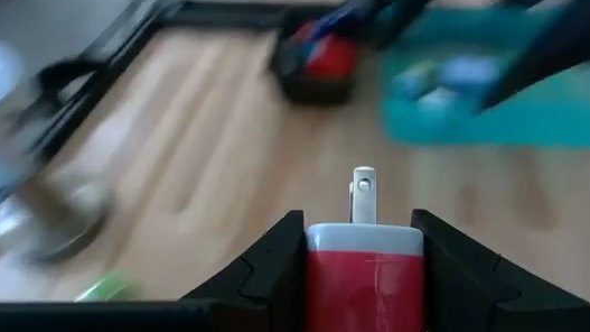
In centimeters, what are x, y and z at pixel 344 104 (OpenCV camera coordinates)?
(6.3, -7.7, 45.5)

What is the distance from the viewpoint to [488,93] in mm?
199

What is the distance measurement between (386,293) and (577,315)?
4.0 centimetres

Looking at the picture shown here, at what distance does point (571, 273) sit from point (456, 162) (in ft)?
0.482

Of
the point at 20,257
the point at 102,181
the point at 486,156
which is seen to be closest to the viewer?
the point at 20,257

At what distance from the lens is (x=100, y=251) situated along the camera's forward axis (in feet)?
1.179

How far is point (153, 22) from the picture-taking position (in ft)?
2.015

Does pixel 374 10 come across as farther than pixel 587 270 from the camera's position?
Yes

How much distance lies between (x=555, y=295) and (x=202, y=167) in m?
0.389

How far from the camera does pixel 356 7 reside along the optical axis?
19.54 inches

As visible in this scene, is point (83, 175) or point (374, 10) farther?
point (374, 10)

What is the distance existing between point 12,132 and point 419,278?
33.2 cm

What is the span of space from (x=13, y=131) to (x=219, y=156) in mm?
185

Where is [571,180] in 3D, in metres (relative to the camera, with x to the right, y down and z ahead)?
(0.286, 0.014, 0.351)

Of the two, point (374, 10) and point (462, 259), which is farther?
point (374, 10)

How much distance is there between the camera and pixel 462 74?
17.00 inches

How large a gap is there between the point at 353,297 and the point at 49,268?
0.372 meters

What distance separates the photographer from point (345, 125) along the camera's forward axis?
1.431ft

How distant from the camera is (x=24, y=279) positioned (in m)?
0.348

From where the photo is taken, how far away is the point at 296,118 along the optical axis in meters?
0.454

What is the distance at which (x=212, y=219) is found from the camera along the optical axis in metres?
0.369

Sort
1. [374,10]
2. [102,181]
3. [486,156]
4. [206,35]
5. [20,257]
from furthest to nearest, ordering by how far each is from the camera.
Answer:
[206,35], [374,10], [102,181], [486,156], [20,257]

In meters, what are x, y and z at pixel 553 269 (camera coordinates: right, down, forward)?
(0.225, 0.090, 0.295)
